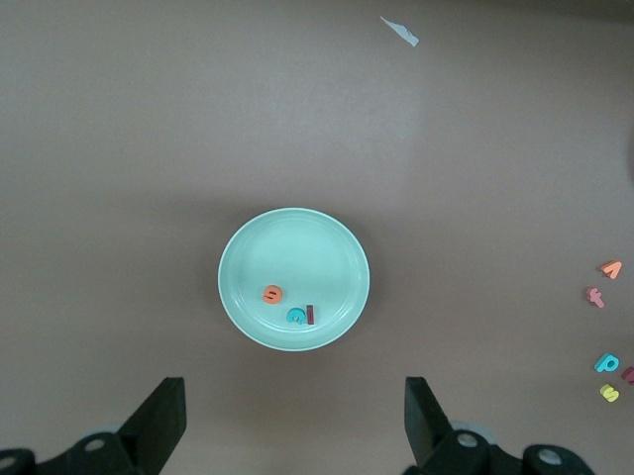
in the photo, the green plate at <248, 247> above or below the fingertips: Above.
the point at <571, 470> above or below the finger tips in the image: Below.
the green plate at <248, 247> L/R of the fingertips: Left.
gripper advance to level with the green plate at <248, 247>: 348 mm.
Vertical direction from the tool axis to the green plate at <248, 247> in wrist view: Up.
